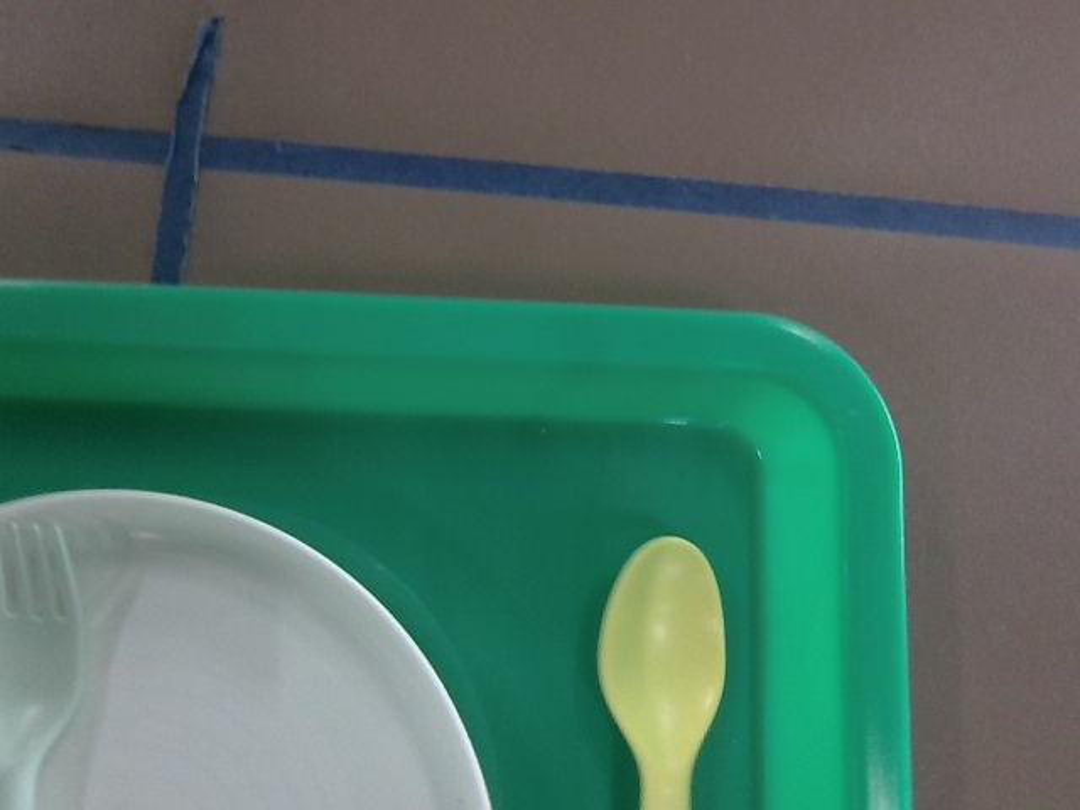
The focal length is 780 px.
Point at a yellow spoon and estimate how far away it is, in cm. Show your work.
Location: (662, 628)
Edge pixels: (599, 673), (724, 673)
Apparent span = 724 - 599 = 125 px
Physical span ≈ 3.2 cm
Distance = focal length * physical span / apparent span = 780 * 3.2 / 125 = 20.0 cm
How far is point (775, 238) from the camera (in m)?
0.23
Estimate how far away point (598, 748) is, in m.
0.20
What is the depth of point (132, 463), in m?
0.21
